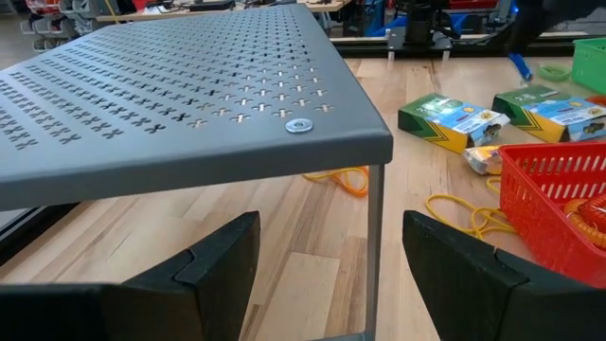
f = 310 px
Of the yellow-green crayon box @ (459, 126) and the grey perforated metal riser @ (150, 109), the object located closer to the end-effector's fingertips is the grey perforated metal riser.
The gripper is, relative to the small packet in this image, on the left.
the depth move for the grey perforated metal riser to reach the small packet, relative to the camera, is farther
